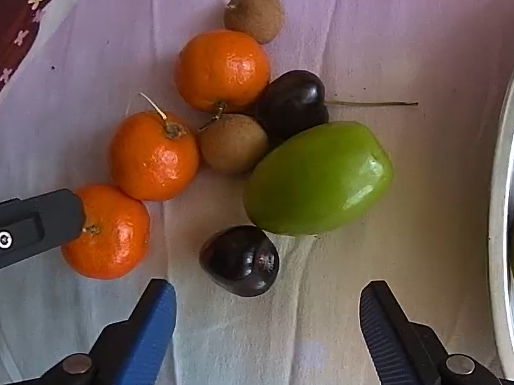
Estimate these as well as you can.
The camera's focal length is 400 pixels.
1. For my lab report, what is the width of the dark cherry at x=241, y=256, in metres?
~0.03 m
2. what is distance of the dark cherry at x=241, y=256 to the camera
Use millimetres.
~141 mm
